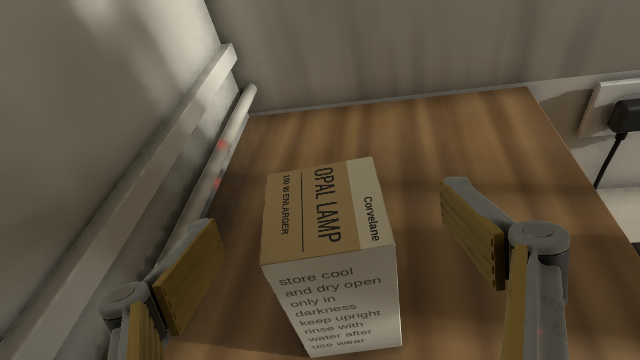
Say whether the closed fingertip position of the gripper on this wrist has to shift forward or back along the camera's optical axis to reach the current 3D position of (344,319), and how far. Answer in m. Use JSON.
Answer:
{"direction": "forward", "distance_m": 0.044}

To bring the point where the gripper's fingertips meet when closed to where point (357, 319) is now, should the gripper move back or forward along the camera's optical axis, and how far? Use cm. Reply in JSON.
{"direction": "forward", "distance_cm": 4.5}

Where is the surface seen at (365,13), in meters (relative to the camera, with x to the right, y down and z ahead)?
(0.054, -0.198, 0.408)

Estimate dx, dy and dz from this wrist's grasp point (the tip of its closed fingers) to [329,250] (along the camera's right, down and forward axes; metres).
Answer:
(0.001, 0.011, -0.002)

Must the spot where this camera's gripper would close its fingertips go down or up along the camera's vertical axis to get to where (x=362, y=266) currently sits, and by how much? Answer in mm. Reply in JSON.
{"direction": "down", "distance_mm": 20}

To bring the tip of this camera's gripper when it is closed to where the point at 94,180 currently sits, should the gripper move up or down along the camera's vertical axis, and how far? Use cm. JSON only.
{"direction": "up", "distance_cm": 2.4}

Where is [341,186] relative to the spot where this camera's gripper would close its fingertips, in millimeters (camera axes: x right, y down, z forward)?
(9, -20, 29)

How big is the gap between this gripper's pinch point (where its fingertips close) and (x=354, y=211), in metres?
0.021

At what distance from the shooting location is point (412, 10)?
40.0 centimetres

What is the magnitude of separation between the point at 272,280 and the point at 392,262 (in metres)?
0.063

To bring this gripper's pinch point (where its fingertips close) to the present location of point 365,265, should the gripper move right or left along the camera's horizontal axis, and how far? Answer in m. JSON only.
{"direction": "right", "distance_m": 0.020}

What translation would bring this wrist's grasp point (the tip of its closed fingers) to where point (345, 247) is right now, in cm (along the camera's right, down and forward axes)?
(0.9, 0.9, -0.3)

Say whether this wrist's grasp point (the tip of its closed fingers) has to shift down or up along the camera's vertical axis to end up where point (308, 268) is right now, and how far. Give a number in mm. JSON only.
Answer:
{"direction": "down", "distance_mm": 21}

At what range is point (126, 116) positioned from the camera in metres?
0.279

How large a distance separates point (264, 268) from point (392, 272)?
67mm

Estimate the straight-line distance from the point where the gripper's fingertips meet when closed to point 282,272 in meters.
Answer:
0.033

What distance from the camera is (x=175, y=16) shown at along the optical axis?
0.356m

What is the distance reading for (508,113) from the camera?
41.6 cm

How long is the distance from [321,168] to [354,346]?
13.1 centimetres

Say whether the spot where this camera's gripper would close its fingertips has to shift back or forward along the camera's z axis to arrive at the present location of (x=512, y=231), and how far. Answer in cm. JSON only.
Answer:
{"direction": "back", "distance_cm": 5.7}
